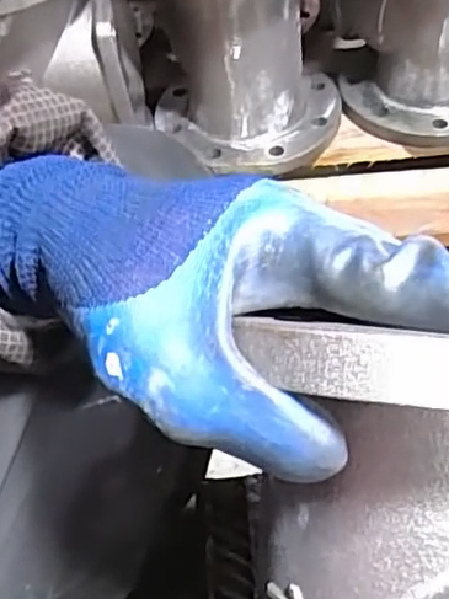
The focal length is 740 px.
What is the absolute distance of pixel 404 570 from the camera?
0.751 ft

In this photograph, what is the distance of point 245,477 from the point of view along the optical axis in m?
0.50

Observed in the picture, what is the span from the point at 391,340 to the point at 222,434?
5.3 cm

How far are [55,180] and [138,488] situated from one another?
0.513 ft

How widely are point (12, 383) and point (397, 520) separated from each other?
0.16m

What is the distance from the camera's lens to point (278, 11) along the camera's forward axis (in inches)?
27.43

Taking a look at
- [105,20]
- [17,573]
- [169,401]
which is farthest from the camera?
[105,20]

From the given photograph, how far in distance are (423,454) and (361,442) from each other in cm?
2.0

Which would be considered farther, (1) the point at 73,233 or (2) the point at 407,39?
(2) the point at 407,39

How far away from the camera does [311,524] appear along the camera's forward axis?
9.75 inches

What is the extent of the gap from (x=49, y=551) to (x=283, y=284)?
0.650 ft

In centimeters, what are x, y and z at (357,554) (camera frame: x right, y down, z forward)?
(4.3, 8.2, 23.6)

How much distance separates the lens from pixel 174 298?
209mm

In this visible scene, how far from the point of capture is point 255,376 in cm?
19.9

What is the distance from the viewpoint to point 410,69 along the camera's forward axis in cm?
77.6

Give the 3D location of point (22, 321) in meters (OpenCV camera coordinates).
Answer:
(-0.073, 0.008, 0.272)

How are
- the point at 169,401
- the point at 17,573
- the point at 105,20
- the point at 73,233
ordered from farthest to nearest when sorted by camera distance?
the point at 105,20
the point at 17,573
the point at 73,233
the point at 169,401

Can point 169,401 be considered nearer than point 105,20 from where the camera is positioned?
Yes

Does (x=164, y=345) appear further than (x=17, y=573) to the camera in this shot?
No

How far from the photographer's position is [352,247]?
20.3 centimetres

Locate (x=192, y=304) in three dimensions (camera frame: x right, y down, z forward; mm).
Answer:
(-9, 1, 207)

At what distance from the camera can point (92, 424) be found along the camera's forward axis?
1.041 feet

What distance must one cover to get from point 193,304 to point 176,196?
4.3 cm
